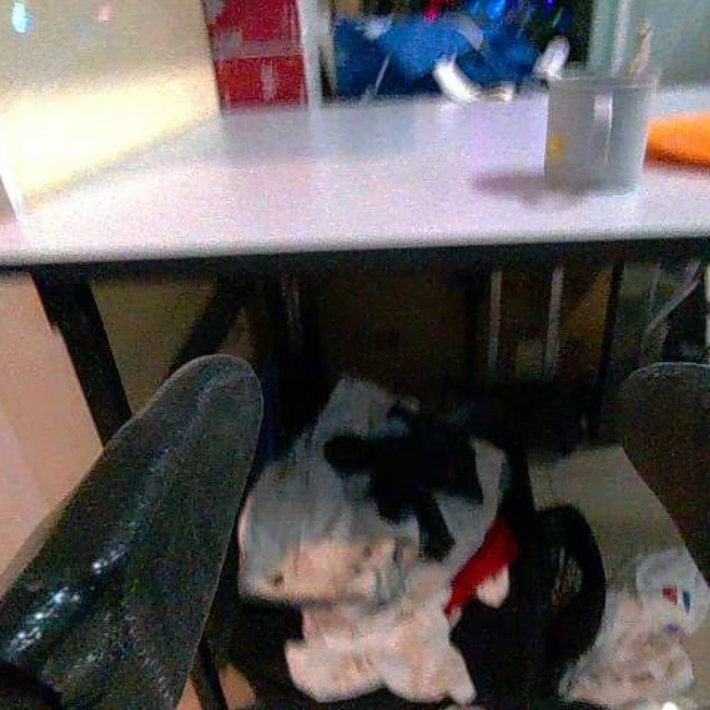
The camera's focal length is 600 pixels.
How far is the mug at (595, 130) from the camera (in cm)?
43.3
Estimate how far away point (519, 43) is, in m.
1.104
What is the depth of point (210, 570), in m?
0.078
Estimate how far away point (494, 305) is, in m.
1.203
